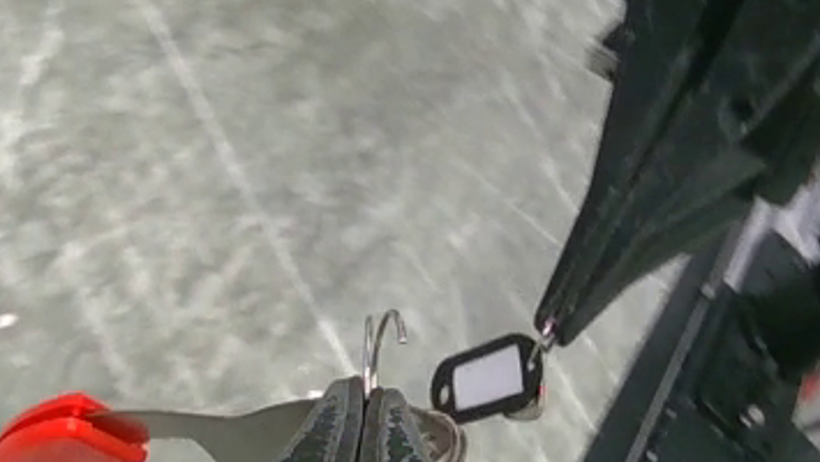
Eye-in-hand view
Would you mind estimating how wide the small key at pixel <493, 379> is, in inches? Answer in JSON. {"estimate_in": 0.8}
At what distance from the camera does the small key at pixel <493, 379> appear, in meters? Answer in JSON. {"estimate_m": 0.265}
